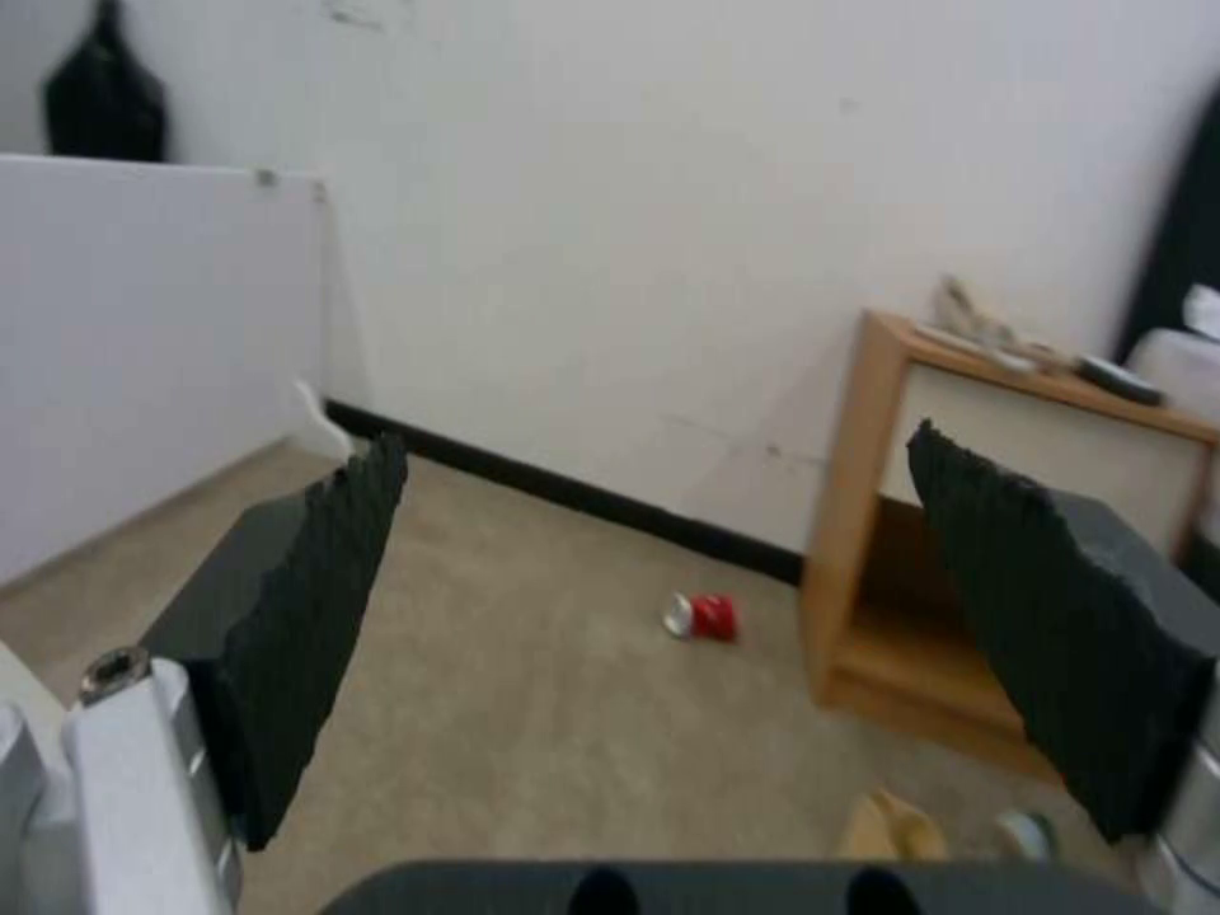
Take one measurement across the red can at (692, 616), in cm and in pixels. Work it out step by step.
Actual span ≈ 12.0 cm
Edge pixels: (664, 616), (735, 618)
Span in pixels = √((735 − 664)² + (618 − 616)²) = 71 px
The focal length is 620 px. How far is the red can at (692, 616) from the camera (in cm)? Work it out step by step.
Distance from the camera = focal length × actual span / span in pixels = 620 × 12.0 / 71 = 104.8 cm
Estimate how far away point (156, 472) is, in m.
0.976
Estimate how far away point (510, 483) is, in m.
1.328
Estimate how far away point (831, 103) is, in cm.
105.4
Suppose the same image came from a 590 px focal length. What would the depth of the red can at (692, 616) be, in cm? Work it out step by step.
Distance from the camera = focal length × actual span / span in pixels = 590 × 12.0 / 71 = 99.7 cm
